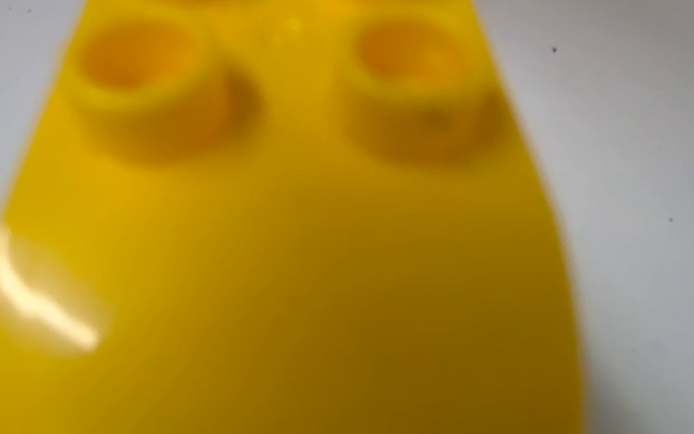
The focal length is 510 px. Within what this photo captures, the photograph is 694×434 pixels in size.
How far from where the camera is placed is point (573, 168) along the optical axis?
6.45 inches

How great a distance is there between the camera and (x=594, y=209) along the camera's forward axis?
156 millimetres

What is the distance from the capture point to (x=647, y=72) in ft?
0.629

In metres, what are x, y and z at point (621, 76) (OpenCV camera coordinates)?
(0.093, -0.045, 0.190)

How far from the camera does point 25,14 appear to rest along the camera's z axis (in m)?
0.193

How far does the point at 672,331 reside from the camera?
136 mm

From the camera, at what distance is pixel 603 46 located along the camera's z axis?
0.199 meters

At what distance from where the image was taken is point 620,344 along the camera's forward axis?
133mm

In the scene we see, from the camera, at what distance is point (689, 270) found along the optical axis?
146mm

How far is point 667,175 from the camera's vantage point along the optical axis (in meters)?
0.165

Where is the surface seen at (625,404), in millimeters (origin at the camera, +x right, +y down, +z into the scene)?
(62, 40, 124)
